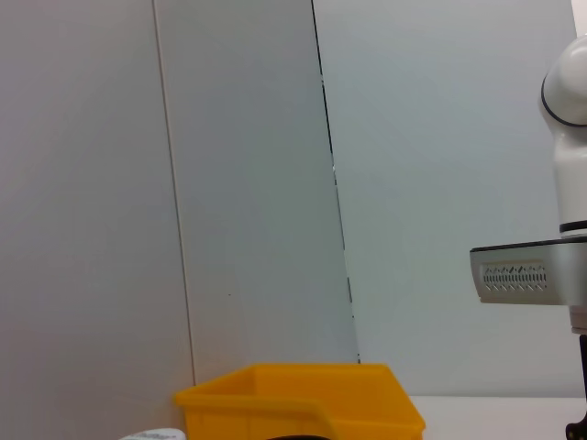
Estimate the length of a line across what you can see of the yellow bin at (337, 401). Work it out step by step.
Actual size ≈ 24.8 cm
Edge pixels: (176, 401), (410, 401)
Size in pixels = 410 - 176 = 234 px
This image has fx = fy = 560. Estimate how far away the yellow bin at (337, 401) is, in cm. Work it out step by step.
Depth = focal length * actual size / size in pixels = 560 * 24.8 / 234 = 59.4 cm
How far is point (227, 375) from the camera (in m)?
0.670
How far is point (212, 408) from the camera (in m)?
0.568
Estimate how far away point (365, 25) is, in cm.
97.8
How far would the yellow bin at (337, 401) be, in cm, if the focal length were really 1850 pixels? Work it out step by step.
Depth = focal length * actual size / size in pixels = 1850 * 24.8 / 234 = 196.1 cm
